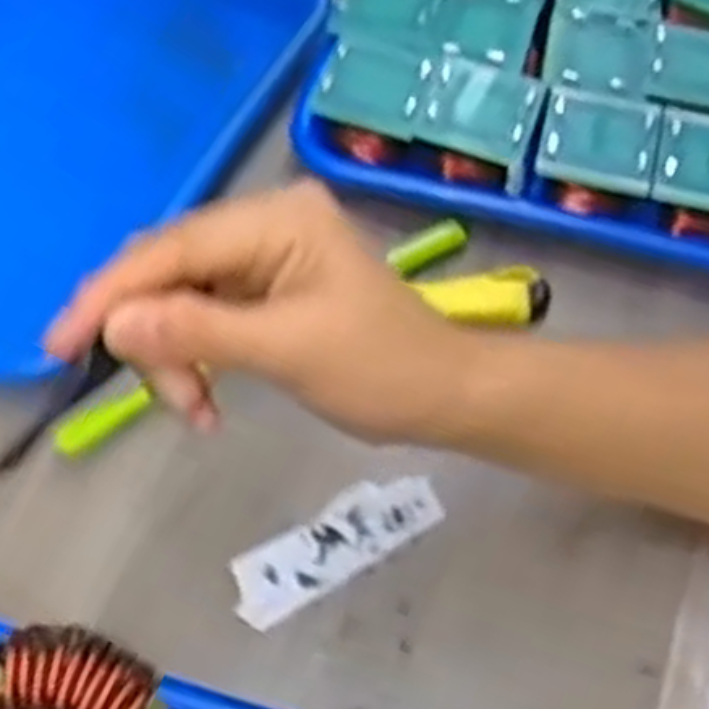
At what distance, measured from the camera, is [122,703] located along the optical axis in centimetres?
21.2

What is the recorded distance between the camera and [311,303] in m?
0.315

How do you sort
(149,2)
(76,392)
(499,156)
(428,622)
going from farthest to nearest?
(149,2) → (499,156) → (428,622) → (76,392)

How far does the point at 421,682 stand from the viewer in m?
0.427

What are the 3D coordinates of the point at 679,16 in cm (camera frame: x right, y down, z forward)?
(14.8, -15.4, 52.3)

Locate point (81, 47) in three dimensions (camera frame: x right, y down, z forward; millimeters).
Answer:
(-138, -155, 583)

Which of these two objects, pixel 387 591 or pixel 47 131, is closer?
pixel 387 591

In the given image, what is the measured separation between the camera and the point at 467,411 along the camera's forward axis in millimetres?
347

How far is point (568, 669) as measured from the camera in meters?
0.436

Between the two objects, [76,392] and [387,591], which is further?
[387,591]

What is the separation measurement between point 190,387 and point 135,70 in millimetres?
313

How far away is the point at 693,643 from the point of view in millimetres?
436

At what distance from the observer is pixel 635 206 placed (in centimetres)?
48.3

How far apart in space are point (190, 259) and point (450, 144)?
210 mm

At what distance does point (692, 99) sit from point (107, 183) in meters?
0.288

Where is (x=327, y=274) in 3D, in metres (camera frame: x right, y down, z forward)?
(-0.007, -0.022, 0.317)

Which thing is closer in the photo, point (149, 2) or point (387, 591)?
point (387, 591)

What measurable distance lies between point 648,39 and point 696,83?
3.7cm

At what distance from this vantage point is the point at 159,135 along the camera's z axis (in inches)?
23.22

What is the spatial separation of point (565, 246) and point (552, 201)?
0.020 metres

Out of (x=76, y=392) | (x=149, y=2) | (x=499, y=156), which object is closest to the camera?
(x=76, y=392)

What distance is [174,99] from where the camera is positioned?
1.921ft

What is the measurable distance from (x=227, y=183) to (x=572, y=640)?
0.285 meters
